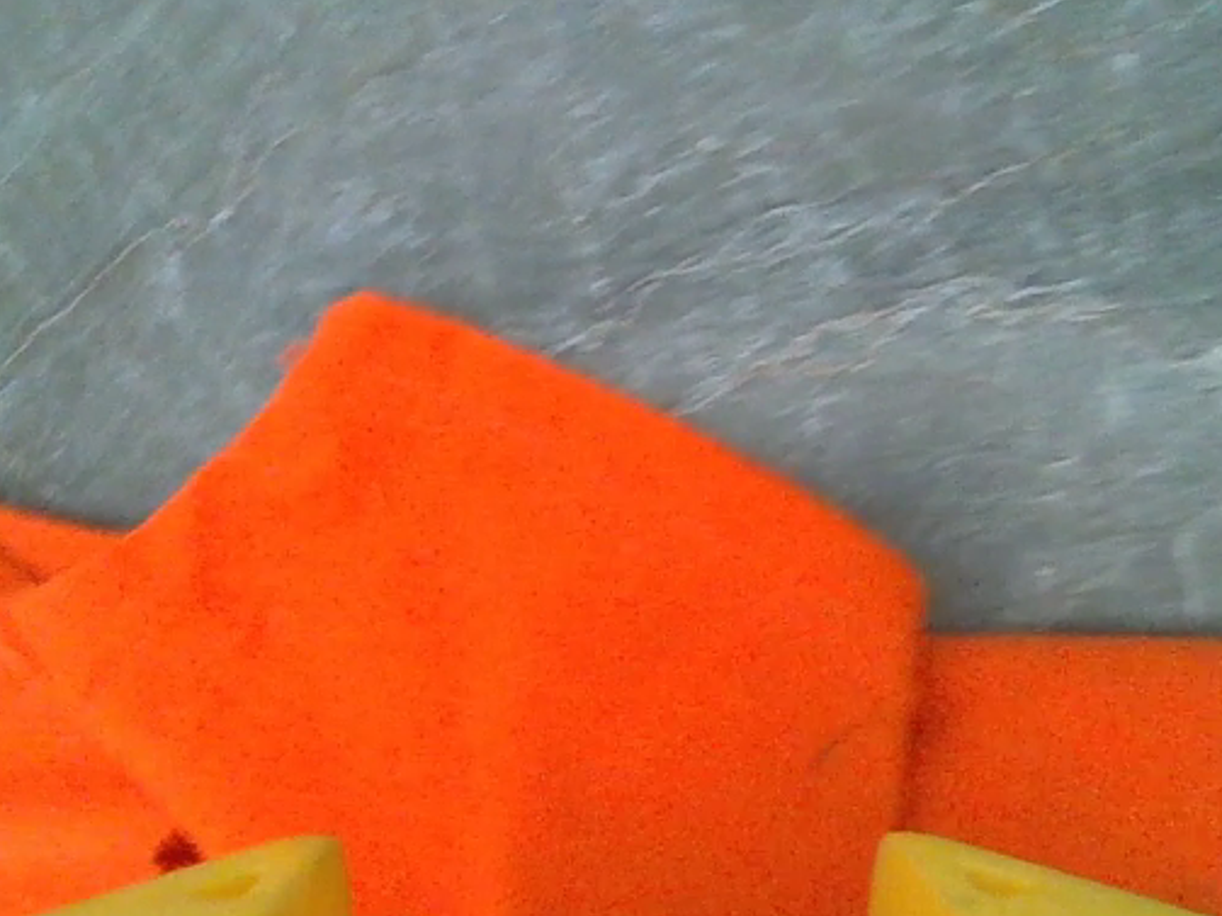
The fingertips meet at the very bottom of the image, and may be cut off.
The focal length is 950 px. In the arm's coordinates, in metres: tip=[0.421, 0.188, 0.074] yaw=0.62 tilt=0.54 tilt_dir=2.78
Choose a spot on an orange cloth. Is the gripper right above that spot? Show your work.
Orange cloth: at (608, 700)
Where the gripper would land: (695, 779)
Error right in the picture ≈ -0.013 m
Error up in the picture ≈ 0.009 m
Picture right, in the arm's axes = (cos(yaw), sin(yaw)) = (cos(0.62), sin(0.62)) = (0.814, 0.581)
Picture up, in the arm's axes = (-sin(yaw), cos(yaw)) = (-0.581, 0.814)
Move = error right × picture right + error up × picture up = -0.013 × (0.814, 0.581) + 0.009 × (-0.581, 0.814) = (-0.016, 0.000) m
Target = tip + move = (0.421, 0.188) + (-0.016, 0.000) = (0.405, 0.188) m
Distance to move = √((-0.016)² + 0.000²) = 0.016 m
Lined up (within 0.02 m)? 0.016 < 0.02, so yes
